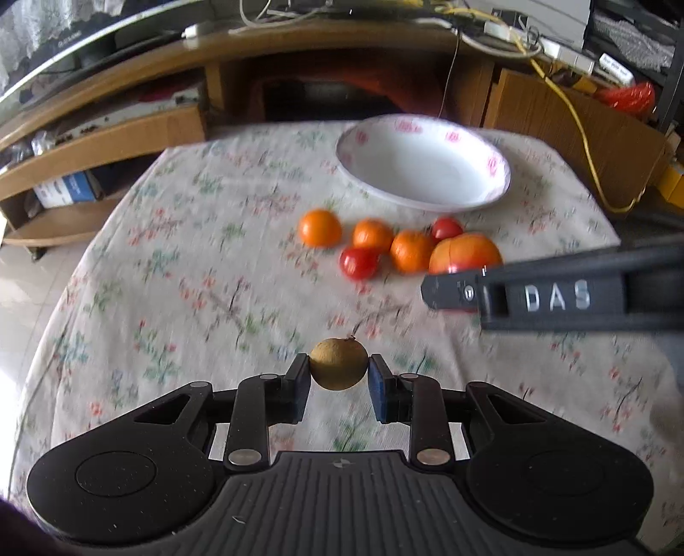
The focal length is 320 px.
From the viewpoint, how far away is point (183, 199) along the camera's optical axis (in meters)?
0.30

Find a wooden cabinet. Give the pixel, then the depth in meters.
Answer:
(577,128), 0.361 meters

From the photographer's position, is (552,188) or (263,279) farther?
(552,188)

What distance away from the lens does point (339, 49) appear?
44.1 cm

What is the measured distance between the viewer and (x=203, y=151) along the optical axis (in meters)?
0.36

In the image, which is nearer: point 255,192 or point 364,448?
point 364,448

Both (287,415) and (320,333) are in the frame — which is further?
(320,333)

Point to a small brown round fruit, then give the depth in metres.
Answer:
(339, 362), 0.138 metres

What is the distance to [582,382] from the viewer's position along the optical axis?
0.593ft

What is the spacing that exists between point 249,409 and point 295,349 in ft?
0.41

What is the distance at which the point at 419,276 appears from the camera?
0.803 ft

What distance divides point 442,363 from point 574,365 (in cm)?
11.0

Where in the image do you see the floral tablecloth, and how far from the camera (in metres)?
[193,274], 0.238 metres

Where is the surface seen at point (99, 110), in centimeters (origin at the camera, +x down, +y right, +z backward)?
(-31.0, -41.8, -36.8)

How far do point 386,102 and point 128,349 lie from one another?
19.32 inches

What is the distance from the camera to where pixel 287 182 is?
0.32 meters

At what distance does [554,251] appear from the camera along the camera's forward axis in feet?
0.84

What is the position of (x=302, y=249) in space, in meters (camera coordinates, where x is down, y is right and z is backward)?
(-0.032, -0.032, -0.259)

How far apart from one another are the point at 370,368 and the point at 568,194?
1.138ft

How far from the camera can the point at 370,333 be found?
0.22 m
